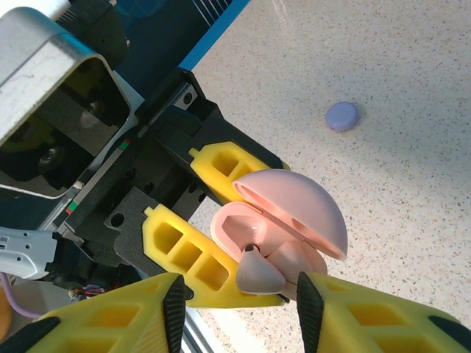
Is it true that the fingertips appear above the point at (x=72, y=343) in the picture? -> yes
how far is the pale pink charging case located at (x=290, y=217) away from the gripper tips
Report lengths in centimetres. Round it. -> 3
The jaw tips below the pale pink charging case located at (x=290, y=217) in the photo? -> yes
